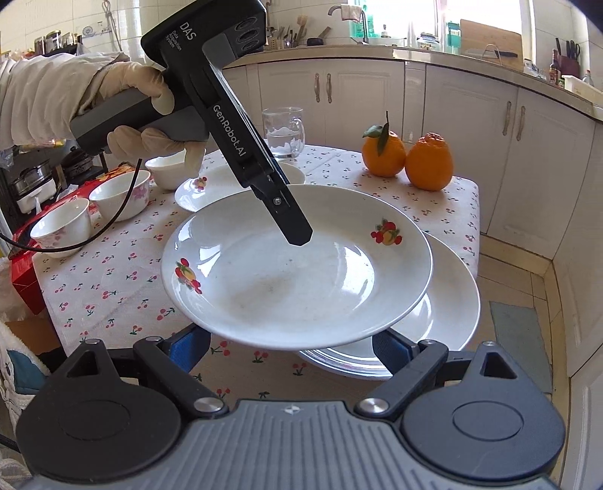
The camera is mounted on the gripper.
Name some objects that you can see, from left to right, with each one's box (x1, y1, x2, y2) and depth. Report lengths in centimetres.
1. white bowl: [30, 198, 92, 258], 29.2 cm
2. white bowl: [89, 170, 151, 222], 33.9 cm
3. white bowl: [145, 150, 194, 191], 42.0 cm
4. white round plate: [175, 163, 305, 212], 43.3 cm
5. clear glass mug: [262, 107, 305, 159], 50.2 cm
6. white round plate: [299, 234, 481, 379], 19.9 cm
7. orange fruit: [361, 120, 406, 178], 41.8 cm
8. orange fruit: [406, 133, 454, 191], 38.1 cm

